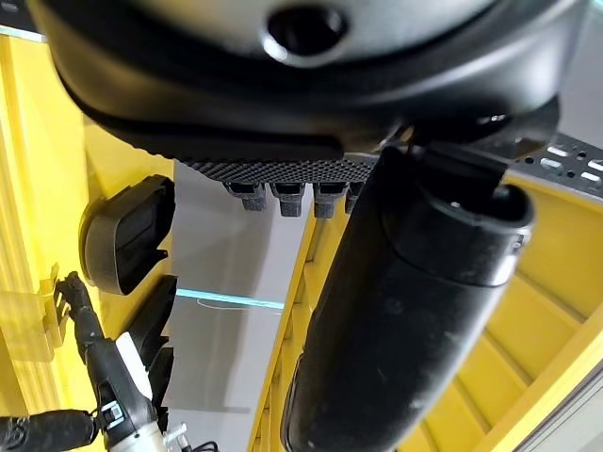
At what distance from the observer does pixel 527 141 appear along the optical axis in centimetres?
5.8

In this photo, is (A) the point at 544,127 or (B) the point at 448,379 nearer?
(A) the point at 544,127

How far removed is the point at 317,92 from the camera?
0.05 m

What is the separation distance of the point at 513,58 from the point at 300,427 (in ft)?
0.36

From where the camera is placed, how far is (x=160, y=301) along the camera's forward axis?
0.65 metres

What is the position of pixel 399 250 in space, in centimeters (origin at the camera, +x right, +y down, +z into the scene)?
(1.9, 0.3, 6.6)

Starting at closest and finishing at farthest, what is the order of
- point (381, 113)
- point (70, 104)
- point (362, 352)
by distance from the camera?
point (381, 113) → point (362, 352) → point (70, 104)

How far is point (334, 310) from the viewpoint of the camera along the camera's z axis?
8.3 cm

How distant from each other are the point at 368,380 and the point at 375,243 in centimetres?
3.9

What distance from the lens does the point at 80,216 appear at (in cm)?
36.3

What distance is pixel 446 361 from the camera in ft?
0.25

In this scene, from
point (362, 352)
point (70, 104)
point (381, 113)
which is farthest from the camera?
point (70, 104)

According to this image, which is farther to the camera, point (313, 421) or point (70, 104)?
point (70, 104)

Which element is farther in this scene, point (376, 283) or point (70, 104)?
point (70, 104)

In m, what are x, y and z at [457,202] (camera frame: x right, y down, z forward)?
(0.030, -0.008, 0.061)

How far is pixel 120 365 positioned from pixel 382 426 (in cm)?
32.6

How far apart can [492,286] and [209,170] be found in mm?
82

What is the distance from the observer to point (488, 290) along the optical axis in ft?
0.22

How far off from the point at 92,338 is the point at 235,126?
35.2 centimetres

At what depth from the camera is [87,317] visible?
0.31 meters

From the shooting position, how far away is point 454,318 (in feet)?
0.23

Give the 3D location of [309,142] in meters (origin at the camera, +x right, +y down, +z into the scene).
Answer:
(-0.001, -0.021, 0.064)
